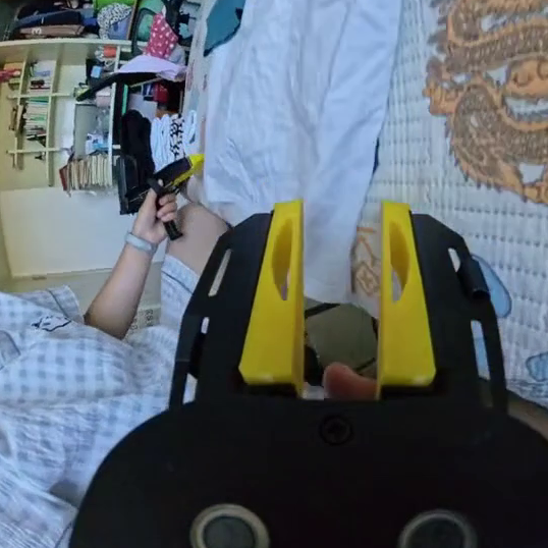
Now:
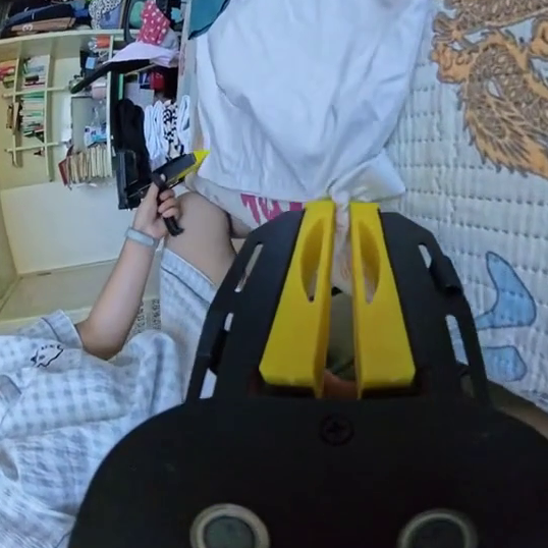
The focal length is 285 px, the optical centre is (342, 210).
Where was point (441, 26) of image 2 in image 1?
[433, 68]
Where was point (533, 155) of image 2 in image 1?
[506, 174]
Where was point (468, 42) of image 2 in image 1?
[454, 82]
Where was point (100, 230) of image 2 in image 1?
[97, 238]
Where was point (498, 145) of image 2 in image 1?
[478, 166]
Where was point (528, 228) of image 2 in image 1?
[503, 234]
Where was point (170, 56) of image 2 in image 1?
[177, 71]
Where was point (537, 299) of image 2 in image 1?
[512, 294]
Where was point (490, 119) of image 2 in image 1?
[471, 146]
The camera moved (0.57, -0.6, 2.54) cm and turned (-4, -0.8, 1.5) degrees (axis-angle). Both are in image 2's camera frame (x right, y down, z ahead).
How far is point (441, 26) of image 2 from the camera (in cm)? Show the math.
Same point in image 1: (433, 68)
Lens distortion: too large to triangulate
Depth ≈ 11.3 cm
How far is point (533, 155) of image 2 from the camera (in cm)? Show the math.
Same point in image 1: (506, 174)
Lens distortion: too large to triangulate
Depth ≈ 9.2 cm
